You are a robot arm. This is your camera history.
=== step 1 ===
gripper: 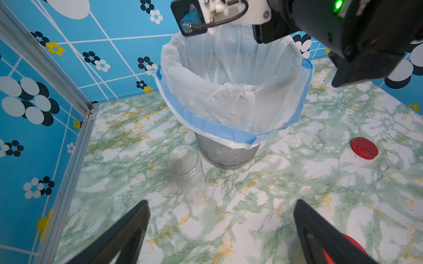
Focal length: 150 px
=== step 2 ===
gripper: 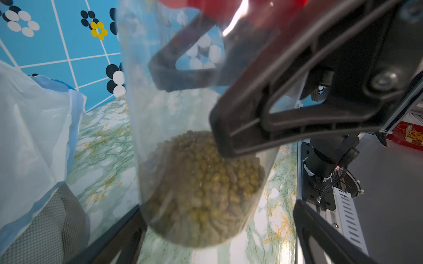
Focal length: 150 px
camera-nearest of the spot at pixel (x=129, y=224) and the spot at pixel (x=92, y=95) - the spot at pixel (x=129, y=224)
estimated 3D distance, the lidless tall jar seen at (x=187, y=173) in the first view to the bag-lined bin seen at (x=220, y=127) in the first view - 8.5 cm
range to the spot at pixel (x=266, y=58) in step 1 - 32.9 cm
